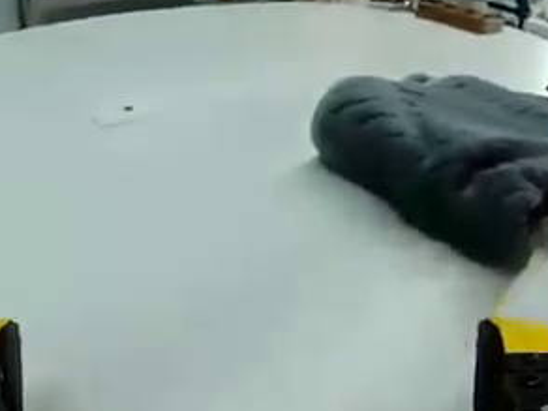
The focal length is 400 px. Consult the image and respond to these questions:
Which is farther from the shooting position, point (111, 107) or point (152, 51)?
point (152, 51)

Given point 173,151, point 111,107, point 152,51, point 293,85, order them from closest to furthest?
point 173,151
point 111,107
point 293,85
point 152,51

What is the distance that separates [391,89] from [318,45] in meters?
0.406

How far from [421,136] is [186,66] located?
33.2cm

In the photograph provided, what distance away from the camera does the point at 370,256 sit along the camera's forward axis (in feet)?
0.689

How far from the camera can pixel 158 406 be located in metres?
0.130

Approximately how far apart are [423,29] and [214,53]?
0.714 metres

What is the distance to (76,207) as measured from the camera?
0.219 metres

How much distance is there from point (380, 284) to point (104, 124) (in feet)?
0.840

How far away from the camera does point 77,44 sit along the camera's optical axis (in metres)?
0.564

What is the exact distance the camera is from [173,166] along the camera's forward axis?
0.267 m

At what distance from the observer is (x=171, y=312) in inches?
6.59

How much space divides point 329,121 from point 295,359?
0.159m

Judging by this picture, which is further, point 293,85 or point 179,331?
point 293,85

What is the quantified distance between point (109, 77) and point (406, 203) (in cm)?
35.8

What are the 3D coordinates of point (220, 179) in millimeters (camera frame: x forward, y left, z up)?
(260, 35, 17)

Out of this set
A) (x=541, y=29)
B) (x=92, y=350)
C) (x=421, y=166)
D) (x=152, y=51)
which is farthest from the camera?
(x=541, y=29)

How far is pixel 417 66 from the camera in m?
0.574

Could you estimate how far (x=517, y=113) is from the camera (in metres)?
0.300

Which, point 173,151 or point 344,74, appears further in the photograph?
point 344,74

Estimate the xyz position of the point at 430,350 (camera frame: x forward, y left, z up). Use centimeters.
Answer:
(15.9, -6.9, -6.6)

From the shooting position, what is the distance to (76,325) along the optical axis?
152mm

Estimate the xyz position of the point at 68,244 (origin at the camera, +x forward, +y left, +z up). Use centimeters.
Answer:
(19.2, 10.9, -2.4)
